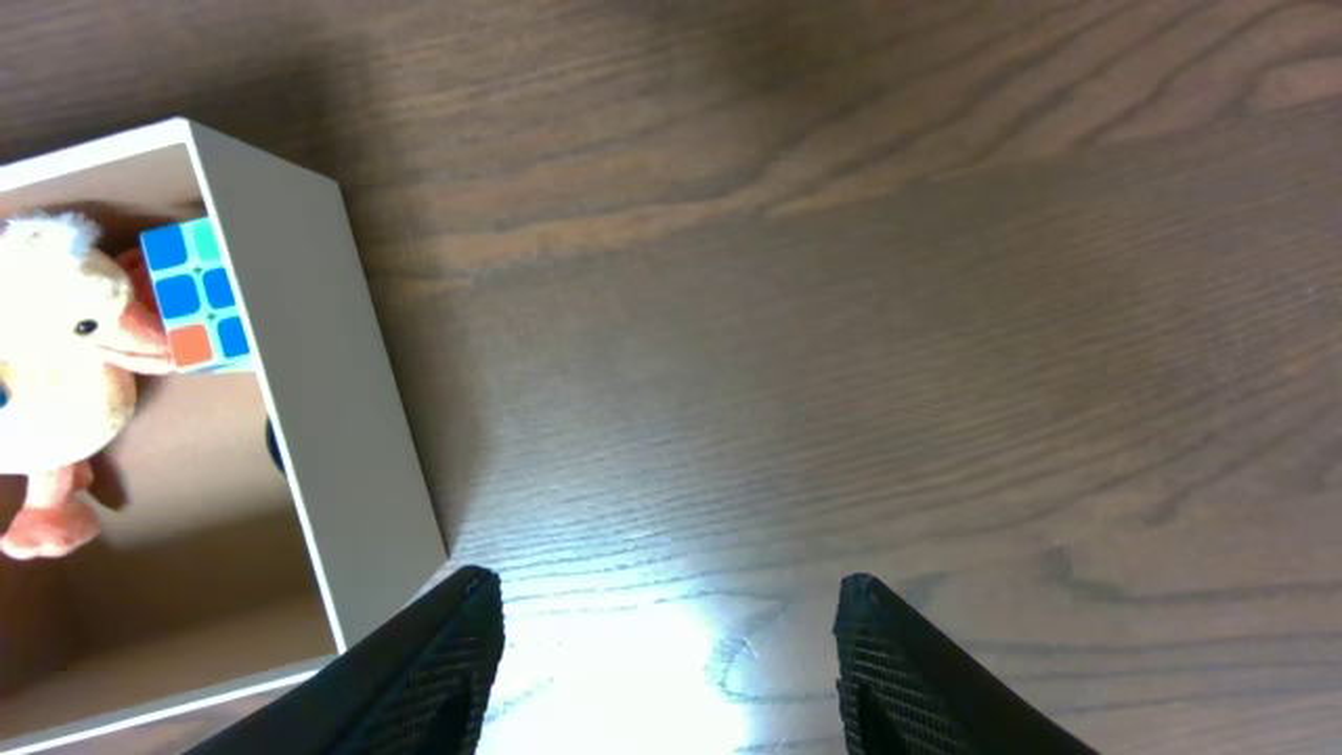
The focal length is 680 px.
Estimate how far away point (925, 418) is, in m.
0.317
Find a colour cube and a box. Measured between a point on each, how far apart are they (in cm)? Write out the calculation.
Colour cube: at (189, 273), depth ≈ 25.7 cm
Box: at (254, 565), depth ≈ 32.1 cm
Difference across the image ≈ 13.0 cm
Depth difference = 32.1 - 25.7 = 6.4 cm
Straight-line distance = √(difference across the image² + depth difference²) = √(13.0² + 6.4²) = 14.5 cm
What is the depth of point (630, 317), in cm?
31.5
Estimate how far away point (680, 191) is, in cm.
31.1
